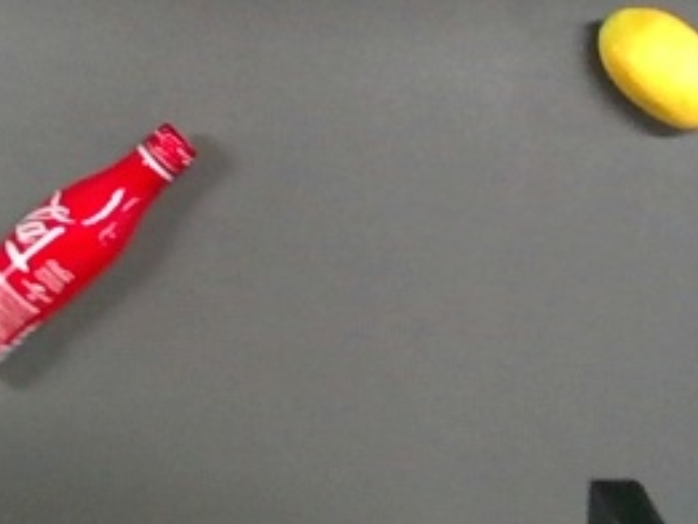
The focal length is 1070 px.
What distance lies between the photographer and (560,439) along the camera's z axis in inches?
25.24

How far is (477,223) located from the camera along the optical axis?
2.036 ft

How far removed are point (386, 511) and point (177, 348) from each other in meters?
0.16

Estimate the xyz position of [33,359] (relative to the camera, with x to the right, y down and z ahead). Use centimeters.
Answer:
(-18.3, 5.6, 62.5)

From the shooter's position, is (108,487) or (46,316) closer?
(46,316)

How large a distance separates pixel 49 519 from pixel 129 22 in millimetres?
295

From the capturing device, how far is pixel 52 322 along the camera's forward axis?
623 millimetres

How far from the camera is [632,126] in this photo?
2.018ft

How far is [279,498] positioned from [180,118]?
0.23 m

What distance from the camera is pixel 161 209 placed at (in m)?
0.61

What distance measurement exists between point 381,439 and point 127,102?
24.7 centimetres

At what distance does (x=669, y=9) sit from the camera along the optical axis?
60.9cm

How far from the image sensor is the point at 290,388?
63.3 centimetres

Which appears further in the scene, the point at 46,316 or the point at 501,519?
the point at 501,519

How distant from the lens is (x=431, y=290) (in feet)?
2.06

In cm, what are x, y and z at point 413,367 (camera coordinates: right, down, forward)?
(3.8, 6.1, 63.3)

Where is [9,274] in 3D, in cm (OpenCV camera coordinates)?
(-18.0, 0.6, 56.7)

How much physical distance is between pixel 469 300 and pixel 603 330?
81 mm

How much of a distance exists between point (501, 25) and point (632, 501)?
499 millimetres

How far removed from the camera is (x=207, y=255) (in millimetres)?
620
